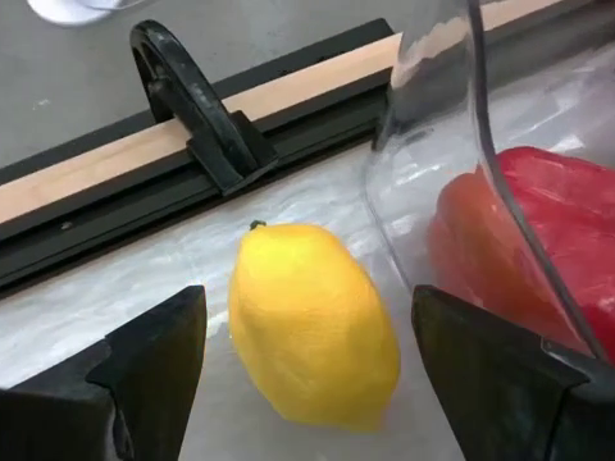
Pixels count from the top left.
(1) Is the strip of image to the left of the red pepper at pixel [575, 243] wider than the strip to its right?
Solution: yes
(2) To move the red pepper at pixel [575, 243] away from the middle of the image, do I slide it left or right?
Solution: right
